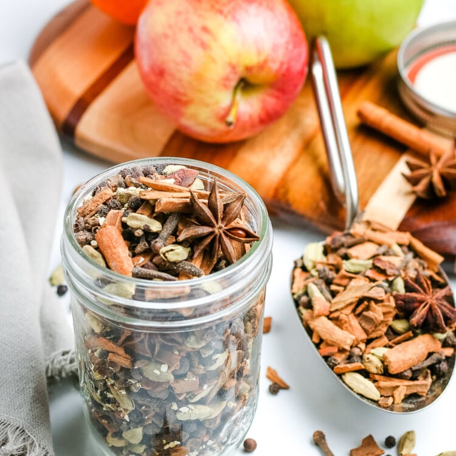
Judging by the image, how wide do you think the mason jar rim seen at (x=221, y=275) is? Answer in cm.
6.5 centimeters

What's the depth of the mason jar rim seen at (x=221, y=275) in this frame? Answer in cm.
29.7 centimeters

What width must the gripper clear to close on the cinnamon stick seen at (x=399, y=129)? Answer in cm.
1.0 centimeters

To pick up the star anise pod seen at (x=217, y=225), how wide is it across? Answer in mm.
27 millimeters

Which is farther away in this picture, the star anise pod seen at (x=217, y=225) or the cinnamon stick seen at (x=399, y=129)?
the cinnamon stick

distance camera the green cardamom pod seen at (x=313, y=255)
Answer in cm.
39.1 centimeters

